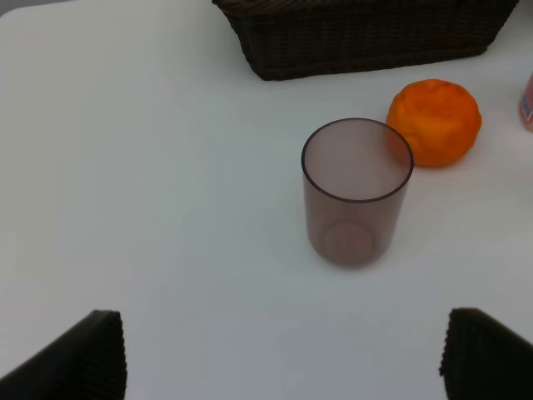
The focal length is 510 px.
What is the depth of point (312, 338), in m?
0.36
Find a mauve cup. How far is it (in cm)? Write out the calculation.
Pixel: (358, 162)
Opposite edges: (327, 258), (370, 120)
Size in the image = sqrt((370 - 327)^2 + (258 - 120)^2) = 145 px
Actual size: about 10.8 cm
Depth = focal length * actual size / size in the image = 510 * 10.8 / 145 = 38.0 cm
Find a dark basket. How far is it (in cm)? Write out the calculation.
Pixel: (291, 39)
Opposite edges: (240, 40), (493, 40)
Size in the image = 493 - 240 = 253 px
Actual size: about 24.6 cm
Depth = focal length * actual size / size in the image = 510 * 24.6 / 253 = 49.6 cm
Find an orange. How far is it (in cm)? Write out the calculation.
Pixel: (434, 112)
Opposite edges: (411, 84), (463, 155)
Size in the image = sqrt((463 - 411)^2 + (155 - 84)^2) = 88 px
Actual size: about 7.4 cm
Depth = focal length * actual size / size in the image = 510 * 7.4 / 88 = 42.9 cm
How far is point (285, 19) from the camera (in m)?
0.45
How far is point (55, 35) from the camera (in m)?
0.58
